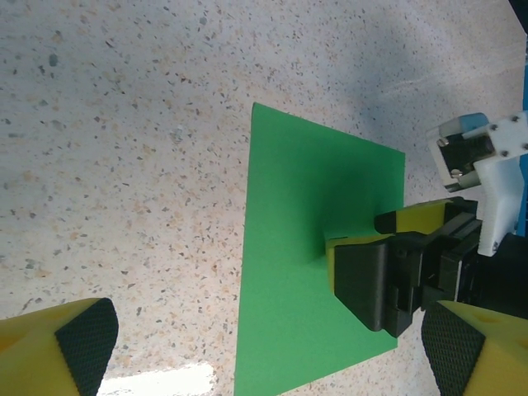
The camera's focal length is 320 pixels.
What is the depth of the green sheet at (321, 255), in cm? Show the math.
True size ≈ 19.6 cm
Endpoints: (313, 380), (330, 129)
Apparent size = √((330 - 313)² + (380 - 129)²) = 252 px
Depth = focal length · true size / apparent size = 320 · 19.6 / 252 = 24.9 cm
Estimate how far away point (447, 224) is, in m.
0.197
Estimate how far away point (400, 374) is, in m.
0.323
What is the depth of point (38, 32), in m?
0.138
